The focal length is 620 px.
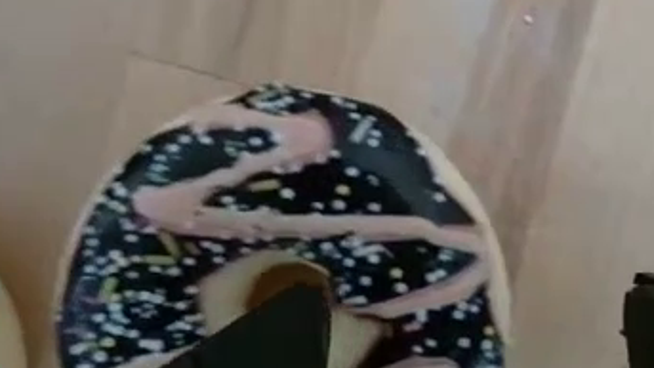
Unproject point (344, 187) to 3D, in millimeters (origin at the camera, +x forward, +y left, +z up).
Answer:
(105, -3, -1)

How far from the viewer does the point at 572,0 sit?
0.428ft

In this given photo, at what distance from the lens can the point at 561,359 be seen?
0.132 meters

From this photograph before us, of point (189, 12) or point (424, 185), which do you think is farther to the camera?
point (189, 12)

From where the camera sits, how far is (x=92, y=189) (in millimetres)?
135

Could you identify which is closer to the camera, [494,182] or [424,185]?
[424,185]

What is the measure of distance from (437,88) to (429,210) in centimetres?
3.7

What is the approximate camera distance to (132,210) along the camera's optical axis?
0.107 metres

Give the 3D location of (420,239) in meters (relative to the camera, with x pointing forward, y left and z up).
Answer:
(0.105, -0.016, -0.009)

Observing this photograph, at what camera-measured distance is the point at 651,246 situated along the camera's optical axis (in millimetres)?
130

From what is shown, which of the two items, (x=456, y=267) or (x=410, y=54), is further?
(x=410, y=54)

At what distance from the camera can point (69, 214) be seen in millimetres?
135

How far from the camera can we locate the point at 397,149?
106mm

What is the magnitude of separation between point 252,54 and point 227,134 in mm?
33

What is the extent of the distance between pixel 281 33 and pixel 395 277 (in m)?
0.059

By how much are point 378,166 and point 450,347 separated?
0.033 meters

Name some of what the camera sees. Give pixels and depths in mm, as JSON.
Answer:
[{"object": "brown sprinkled donut", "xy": [347, 199], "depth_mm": 105}]

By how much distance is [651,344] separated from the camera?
0.084 m
